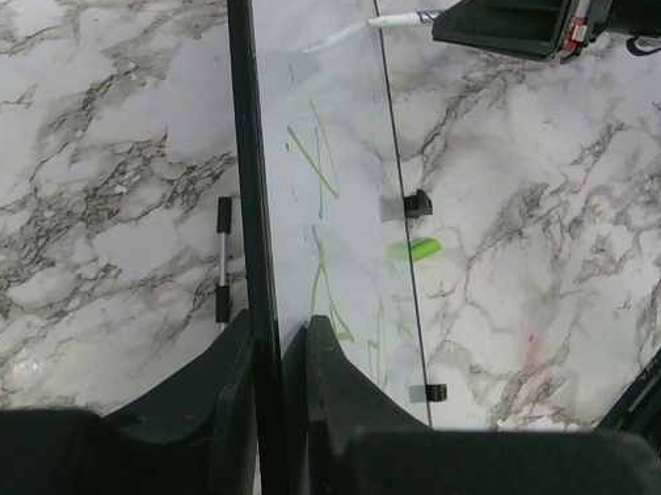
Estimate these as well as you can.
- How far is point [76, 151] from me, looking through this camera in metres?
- about 0.344 metres
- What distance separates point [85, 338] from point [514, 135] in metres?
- about 0.422 metres
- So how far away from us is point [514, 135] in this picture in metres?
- about 0.512 metres
